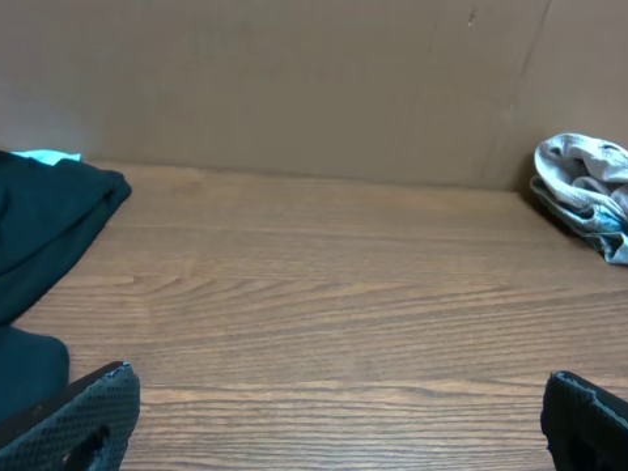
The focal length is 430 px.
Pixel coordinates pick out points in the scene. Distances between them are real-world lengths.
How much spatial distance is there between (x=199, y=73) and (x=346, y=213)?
0.251 m

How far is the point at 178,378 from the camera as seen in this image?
296mm

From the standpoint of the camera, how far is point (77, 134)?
57.1cm

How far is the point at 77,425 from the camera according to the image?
0.077 meters

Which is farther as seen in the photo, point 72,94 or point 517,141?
point 517,141

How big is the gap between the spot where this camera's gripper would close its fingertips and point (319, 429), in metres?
0.199

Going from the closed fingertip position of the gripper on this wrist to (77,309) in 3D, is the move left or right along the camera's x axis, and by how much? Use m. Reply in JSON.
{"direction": "left", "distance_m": 0.189}

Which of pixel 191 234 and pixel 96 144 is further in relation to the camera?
pixel 96 144

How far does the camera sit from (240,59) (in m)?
0.527

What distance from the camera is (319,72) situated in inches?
21.33

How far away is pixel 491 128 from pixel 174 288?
48.8cm

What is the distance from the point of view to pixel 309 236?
47.9cm

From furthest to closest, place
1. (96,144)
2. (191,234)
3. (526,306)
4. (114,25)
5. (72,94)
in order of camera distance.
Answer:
(96,144), (72,94), (114,25), (191,234), (526,306)

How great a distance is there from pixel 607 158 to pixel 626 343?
10.41 inches

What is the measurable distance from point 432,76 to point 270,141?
0.771 ft

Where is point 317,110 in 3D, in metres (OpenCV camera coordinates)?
(0.005, -0.167, 0.570)

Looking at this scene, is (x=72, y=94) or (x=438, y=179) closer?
(x=72, y=94)

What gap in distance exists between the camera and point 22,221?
406 millimetres

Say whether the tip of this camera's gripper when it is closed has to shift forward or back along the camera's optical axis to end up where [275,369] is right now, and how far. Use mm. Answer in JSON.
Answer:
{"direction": "forward", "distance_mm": 216}

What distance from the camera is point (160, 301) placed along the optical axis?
361mm

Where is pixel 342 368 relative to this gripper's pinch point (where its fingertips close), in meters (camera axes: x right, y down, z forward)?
(0.016, 0.066, 0.223)

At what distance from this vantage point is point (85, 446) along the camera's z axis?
82 millimetres

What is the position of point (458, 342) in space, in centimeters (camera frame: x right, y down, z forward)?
(12.4, 9.1, 35.4)

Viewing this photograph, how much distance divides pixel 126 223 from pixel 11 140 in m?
0.247

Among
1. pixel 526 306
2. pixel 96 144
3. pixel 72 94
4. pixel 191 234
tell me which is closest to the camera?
pixel 526 306

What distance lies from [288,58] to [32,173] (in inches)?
12.52

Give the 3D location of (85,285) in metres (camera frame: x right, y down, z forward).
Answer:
(-0.190, 0.042, 0.368)
